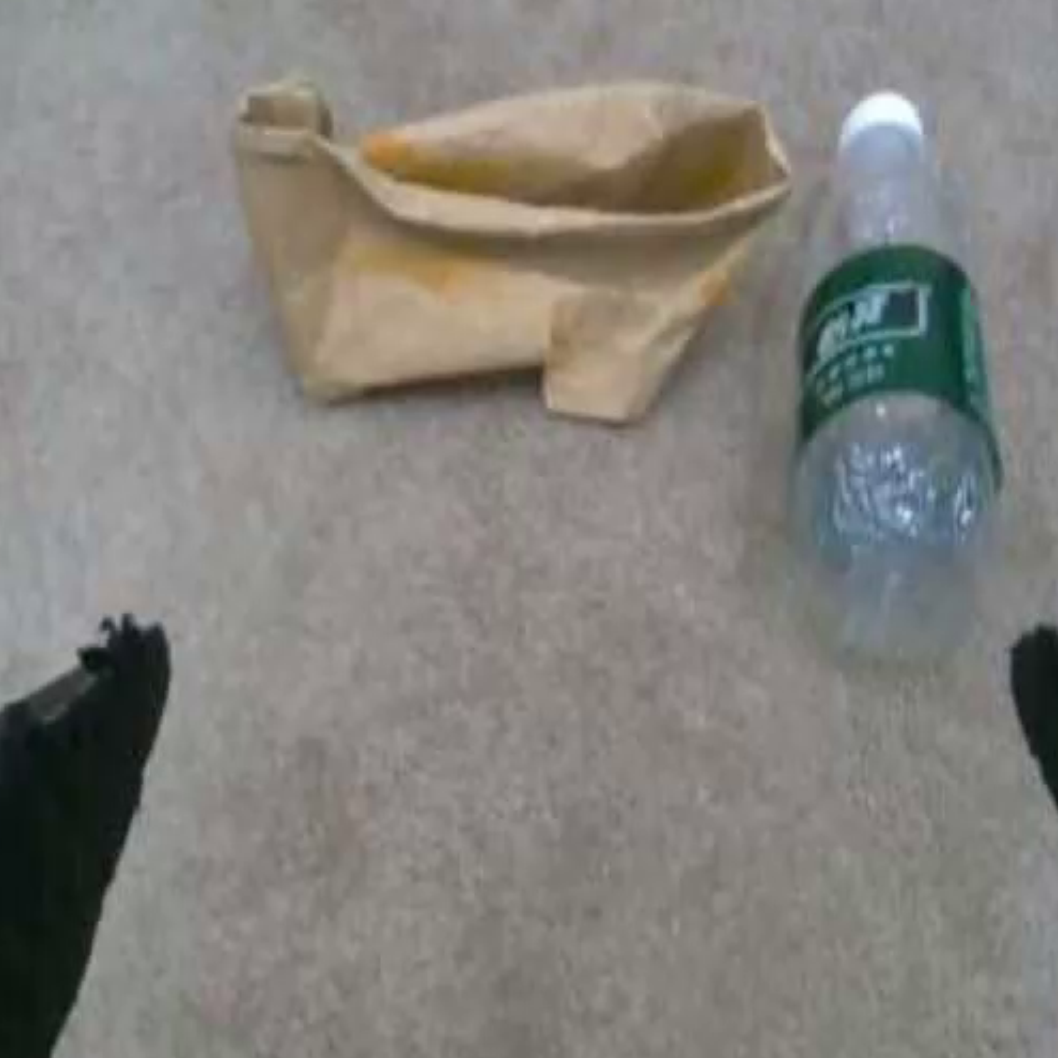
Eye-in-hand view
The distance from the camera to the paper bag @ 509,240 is 36.3 centimeters.
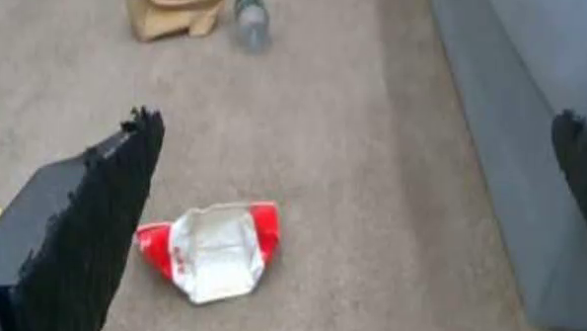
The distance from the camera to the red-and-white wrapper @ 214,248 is 52.6 centimeters.
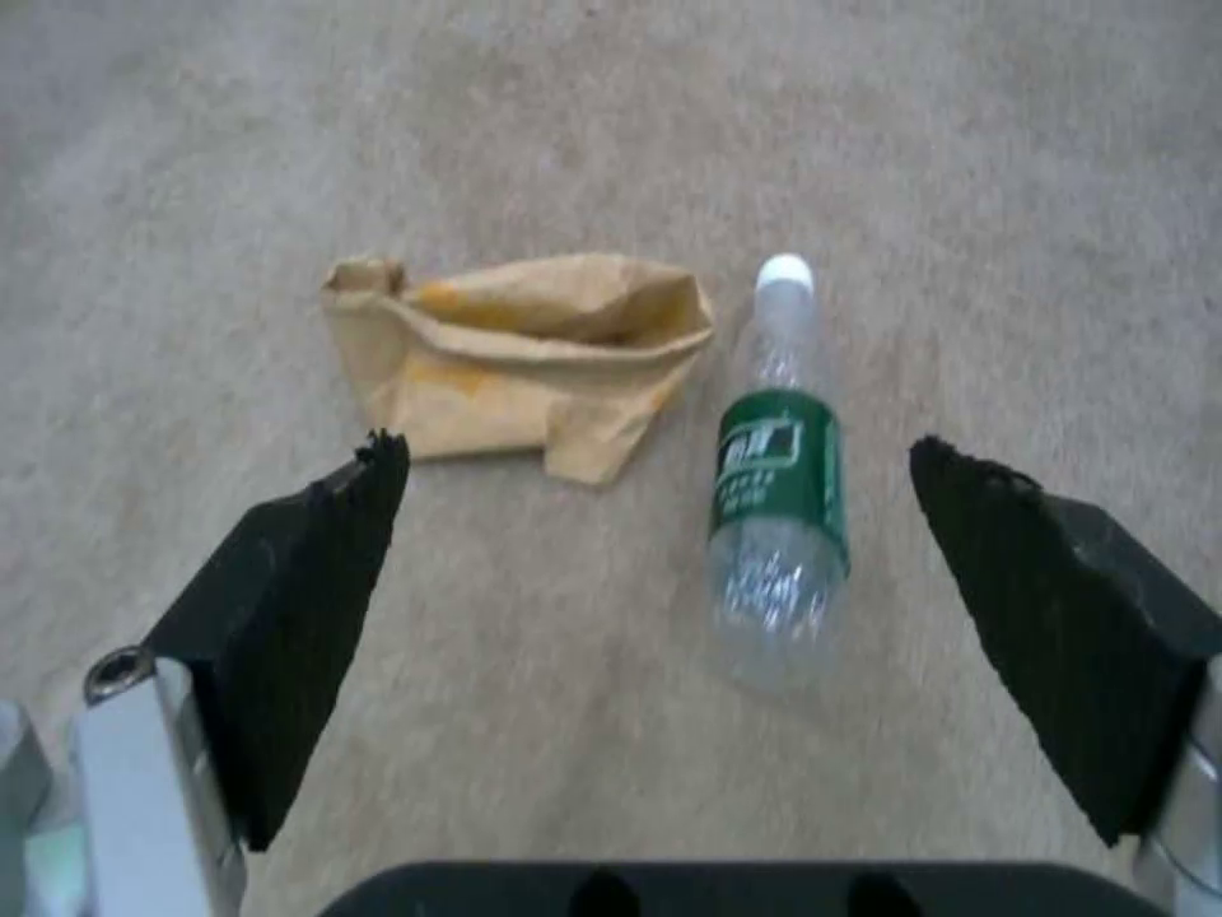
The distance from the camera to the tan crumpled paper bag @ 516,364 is 31.1 centimeters.
